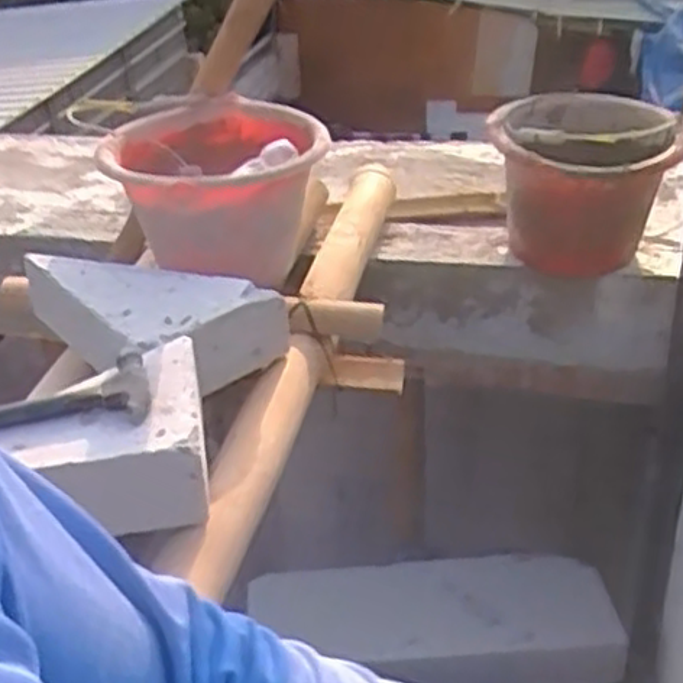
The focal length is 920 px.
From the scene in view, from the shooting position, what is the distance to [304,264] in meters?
1.418

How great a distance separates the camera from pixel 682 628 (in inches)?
55.09

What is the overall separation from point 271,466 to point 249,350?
0.441ft

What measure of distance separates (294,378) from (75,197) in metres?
1.009

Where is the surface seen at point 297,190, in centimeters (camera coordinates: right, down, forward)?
(-5.3, -18.2, 109.5)

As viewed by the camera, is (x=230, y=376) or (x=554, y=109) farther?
(x=554, y=109)

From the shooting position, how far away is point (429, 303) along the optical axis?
4.745 ft

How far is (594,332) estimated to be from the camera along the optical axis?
4.633 feet

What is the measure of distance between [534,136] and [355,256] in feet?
0.993

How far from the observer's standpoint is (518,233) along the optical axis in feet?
4.489

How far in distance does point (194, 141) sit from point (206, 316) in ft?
1.420

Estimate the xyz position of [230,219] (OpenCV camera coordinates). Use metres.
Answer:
(-0.138, -0.153, 1.136)

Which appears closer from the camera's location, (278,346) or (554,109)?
(278,346)

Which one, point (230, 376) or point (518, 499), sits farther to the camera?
point (518, 499)

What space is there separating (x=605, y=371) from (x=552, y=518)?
69.1cm

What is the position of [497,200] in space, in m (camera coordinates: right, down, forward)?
(0.268, -0.246, 1.617)

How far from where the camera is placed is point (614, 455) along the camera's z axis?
1.861m

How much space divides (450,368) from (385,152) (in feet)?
1.910

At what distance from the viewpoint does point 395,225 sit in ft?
4.965

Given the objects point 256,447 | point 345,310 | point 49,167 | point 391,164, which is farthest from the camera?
point 49,167

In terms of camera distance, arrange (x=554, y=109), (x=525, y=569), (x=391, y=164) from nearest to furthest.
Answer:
(x=554, y=109), (x=525, y=569), (x=391, y=164)

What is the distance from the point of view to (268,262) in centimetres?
116.7

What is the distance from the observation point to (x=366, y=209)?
56.00 inches
